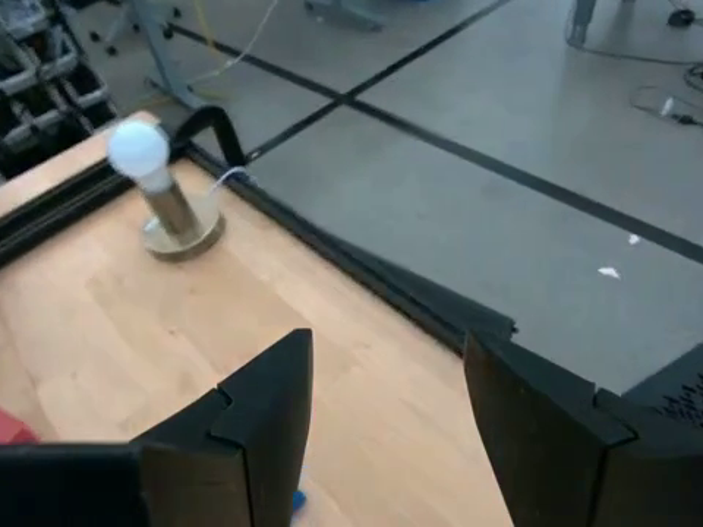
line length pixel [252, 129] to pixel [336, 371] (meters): 2.0
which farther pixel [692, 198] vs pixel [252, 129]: pixel [252, 129]
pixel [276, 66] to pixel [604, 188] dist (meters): 1.9
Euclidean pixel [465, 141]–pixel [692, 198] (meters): 0.8
